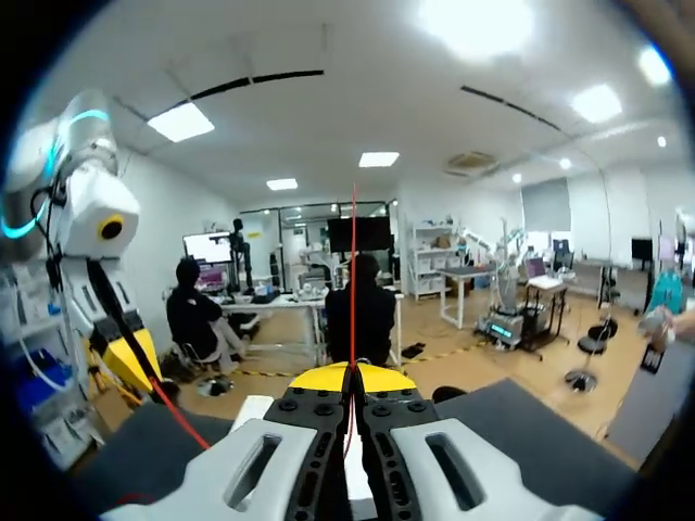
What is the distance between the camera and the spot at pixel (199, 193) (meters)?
3.465 meters, roughly.

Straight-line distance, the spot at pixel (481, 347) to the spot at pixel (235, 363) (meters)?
About 2.698 meters.

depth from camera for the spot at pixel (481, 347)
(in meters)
2.168 meters from the camera.

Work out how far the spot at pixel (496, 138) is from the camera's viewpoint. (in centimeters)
Somewhere near 240.2 centimeters.

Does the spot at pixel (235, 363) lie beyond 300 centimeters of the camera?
Nope

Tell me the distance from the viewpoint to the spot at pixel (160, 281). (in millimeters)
2265 millimeters, roughly.

